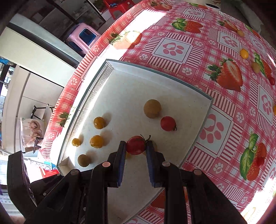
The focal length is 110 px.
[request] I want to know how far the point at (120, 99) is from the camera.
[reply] 19.8 cm.
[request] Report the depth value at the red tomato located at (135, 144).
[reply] 11.8 cm.
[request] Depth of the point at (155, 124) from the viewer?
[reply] 16.6 cm.
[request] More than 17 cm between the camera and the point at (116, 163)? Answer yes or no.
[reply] No.
